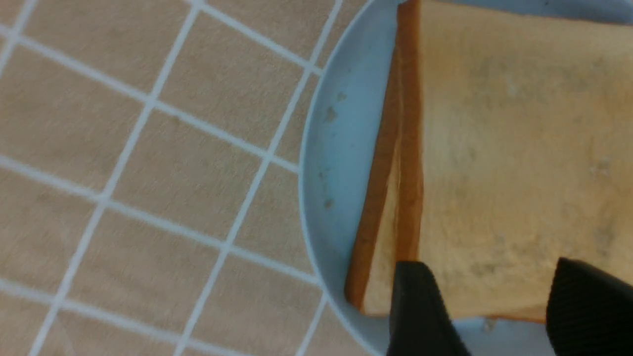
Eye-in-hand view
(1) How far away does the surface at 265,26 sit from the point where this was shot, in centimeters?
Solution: About 17.9 cm.
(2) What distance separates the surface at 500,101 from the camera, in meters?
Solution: About 0.171 m.
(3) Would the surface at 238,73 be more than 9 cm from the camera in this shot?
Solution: Yes.
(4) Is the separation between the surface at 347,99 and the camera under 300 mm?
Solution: Yes.
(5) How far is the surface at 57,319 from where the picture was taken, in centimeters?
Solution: About 16.6 cm.
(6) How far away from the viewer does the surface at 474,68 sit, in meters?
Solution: About 0.167 m.
